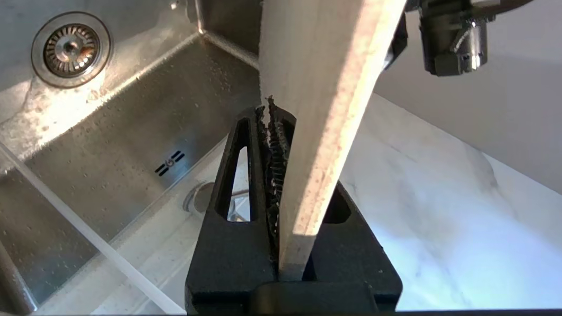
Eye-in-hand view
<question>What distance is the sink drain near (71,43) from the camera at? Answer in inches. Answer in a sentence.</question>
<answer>Measured from the camera, the sink drain near (71,43) is 18.9 inches away.</answer>
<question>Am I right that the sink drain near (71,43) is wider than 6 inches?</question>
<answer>No</answer>
